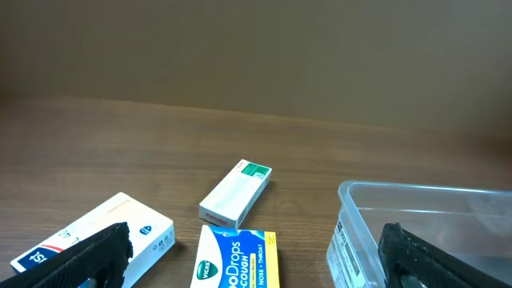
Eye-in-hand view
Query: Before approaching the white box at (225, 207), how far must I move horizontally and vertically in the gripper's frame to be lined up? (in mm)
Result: Move 37 mm left and 129 mm down.
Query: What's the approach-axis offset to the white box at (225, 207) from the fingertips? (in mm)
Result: 171 mm forward.
